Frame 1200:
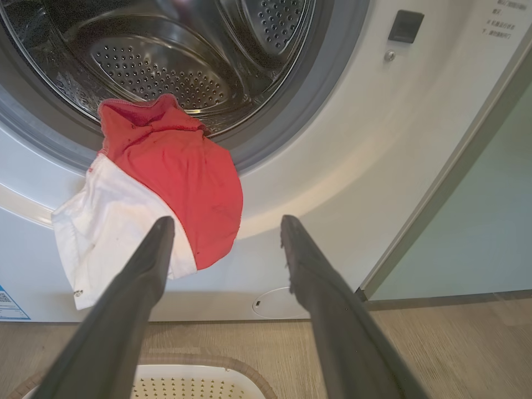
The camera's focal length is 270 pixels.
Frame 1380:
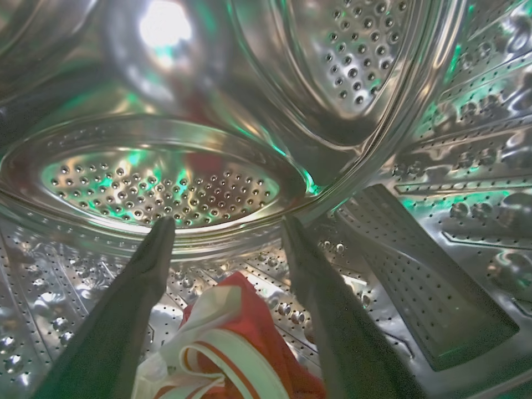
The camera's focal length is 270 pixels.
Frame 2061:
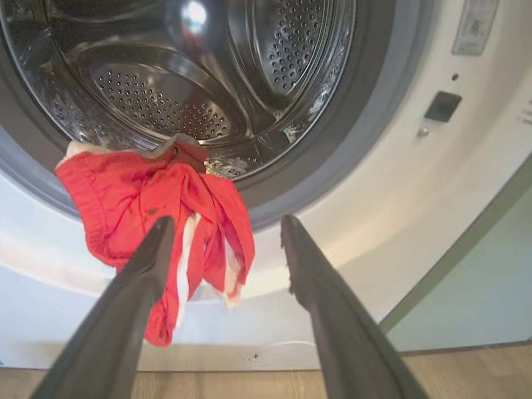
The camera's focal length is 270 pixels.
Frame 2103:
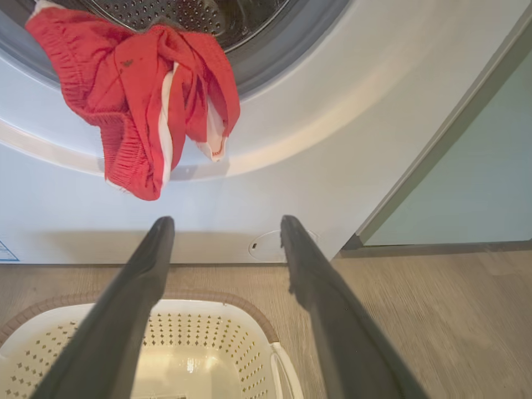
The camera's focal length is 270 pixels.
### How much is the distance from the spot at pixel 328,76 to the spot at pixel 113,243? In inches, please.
13.8 inches

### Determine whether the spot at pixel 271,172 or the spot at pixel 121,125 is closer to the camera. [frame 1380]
the spot at pixel 121,125

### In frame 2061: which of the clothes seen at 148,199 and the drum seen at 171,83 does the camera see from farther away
the drum

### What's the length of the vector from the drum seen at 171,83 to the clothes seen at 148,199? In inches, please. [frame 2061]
13.9 inches

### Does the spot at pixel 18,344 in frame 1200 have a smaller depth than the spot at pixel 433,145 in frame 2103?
nope

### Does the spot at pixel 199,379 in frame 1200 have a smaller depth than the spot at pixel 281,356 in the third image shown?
yep

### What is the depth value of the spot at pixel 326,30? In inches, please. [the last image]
8.8 inches

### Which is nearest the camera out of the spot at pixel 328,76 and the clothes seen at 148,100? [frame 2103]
the clothes seen at 148,100

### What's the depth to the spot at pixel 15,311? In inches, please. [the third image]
10.3 inches

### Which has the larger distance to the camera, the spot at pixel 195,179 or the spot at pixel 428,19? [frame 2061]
the spot at pixel 195,179

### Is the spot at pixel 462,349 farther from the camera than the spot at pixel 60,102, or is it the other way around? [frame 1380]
the spot at pixel 60,102

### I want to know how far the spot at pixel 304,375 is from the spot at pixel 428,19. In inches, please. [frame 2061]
21.4 inches

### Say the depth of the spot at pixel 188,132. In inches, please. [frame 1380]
10.0 inches

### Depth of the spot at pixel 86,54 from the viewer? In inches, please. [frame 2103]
7.4 inches

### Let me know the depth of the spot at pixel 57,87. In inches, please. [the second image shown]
8.0 inches

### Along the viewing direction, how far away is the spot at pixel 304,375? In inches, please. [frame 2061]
19.9 inches

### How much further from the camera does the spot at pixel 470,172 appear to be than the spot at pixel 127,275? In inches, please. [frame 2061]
6.7 inches

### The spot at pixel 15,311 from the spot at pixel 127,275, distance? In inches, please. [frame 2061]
12.5 inches

